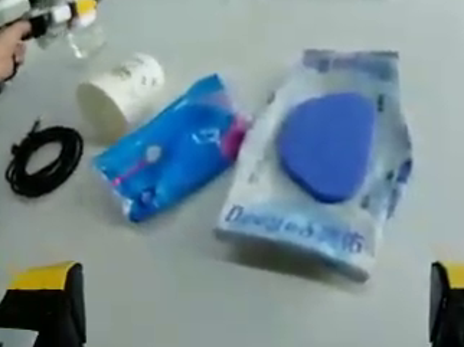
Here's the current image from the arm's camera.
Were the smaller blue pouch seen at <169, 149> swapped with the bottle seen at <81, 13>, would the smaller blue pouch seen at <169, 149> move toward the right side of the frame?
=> no
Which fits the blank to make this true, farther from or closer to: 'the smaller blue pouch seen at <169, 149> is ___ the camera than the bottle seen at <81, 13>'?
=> closer to
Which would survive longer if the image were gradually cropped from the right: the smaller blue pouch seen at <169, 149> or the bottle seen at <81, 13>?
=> the bottle
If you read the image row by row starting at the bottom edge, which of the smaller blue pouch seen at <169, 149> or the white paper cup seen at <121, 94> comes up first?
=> the smaller blue pouch
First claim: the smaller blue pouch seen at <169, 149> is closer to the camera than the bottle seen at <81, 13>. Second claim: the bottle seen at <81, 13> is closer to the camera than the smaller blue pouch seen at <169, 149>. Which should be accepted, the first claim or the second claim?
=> the first claim
